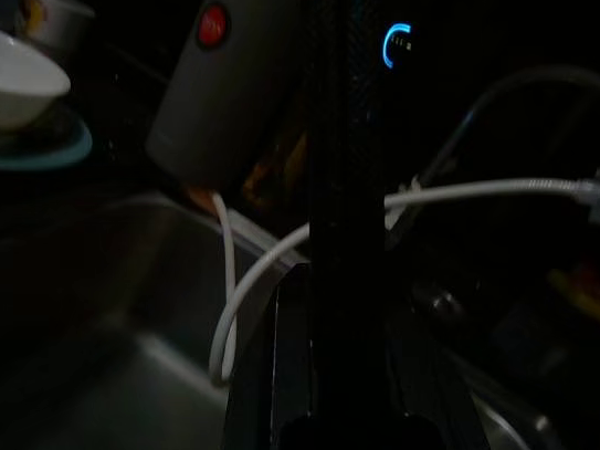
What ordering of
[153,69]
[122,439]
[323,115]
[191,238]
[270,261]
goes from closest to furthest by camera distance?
[323,115] → [270,261] → [122,439] → [191,238] → [153,69]

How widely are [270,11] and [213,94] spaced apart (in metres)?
0.094

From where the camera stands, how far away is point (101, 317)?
0.487 m

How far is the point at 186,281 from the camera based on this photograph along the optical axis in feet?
1.647

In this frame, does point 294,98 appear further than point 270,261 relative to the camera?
Yes

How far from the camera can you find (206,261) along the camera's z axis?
497 mm

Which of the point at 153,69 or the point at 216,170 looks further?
the point at 153,69

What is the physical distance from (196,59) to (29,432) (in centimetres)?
36.7

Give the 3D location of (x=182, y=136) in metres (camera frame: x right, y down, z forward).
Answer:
(-0.120, -0.091, 0.455)

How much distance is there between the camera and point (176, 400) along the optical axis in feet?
1.599

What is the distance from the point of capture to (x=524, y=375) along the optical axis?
501 mm

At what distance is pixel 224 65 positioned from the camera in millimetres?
423

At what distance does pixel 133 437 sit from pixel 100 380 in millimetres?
68

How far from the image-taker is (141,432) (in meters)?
0.446

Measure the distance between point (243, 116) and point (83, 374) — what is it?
307 millimetres

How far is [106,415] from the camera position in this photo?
0.440 m

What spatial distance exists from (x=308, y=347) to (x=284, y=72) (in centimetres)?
41.1

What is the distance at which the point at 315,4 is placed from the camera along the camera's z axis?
61 mm

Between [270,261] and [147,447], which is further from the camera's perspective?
[147,447]

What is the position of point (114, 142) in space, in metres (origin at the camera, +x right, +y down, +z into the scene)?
(-0.194, -0.087, 0.463)

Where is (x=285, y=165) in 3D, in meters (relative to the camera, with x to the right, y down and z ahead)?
(-0.017, -0.068, 0.507)

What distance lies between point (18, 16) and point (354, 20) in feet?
2.062

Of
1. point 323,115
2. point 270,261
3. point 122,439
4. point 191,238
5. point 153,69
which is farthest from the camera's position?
point 153,69
